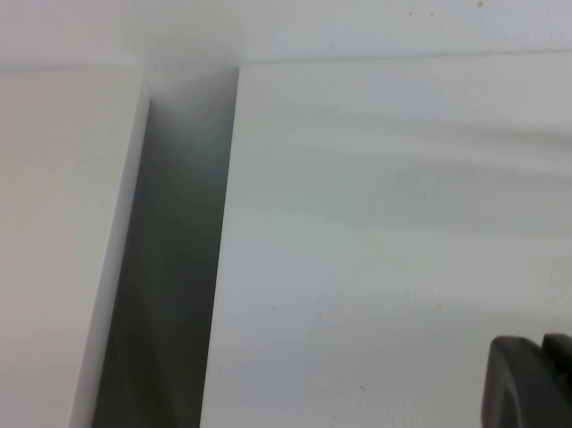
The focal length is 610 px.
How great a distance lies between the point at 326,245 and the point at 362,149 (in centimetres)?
11.1

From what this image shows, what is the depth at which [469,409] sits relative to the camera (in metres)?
0.286

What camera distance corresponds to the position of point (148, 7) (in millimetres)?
532

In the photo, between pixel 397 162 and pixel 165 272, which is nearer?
pixel 397 162

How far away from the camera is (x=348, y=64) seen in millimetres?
566

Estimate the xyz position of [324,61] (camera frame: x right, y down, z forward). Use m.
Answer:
(0.036, -0.142, 0.570)

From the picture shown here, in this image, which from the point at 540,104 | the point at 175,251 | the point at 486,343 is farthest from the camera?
the point at 175,251

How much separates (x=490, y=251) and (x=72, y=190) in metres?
0.281

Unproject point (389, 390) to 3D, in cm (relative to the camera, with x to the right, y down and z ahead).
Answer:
(5.1, 8.6, 29.5)

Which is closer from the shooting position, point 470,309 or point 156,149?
point 470,309

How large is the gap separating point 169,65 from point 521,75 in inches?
12.51

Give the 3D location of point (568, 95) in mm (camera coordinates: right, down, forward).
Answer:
(238, -100, 515)

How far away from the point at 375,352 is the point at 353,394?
1.13 inches

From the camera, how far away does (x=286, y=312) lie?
1.099 ft

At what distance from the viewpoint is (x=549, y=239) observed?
0.376 m

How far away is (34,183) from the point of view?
0.433 metres

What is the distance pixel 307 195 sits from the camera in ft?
1.362

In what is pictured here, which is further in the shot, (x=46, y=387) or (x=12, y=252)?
(x=12, y=252)

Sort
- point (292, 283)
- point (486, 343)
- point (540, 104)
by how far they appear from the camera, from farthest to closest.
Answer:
point (540, 104) > point (292, 283) > point (486, 343)

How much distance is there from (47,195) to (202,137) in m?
0.220

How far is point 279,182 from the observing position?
428 mm

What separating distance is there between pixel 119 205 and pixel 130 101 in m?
0.138

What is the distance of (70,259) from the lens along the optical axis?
1.222ft
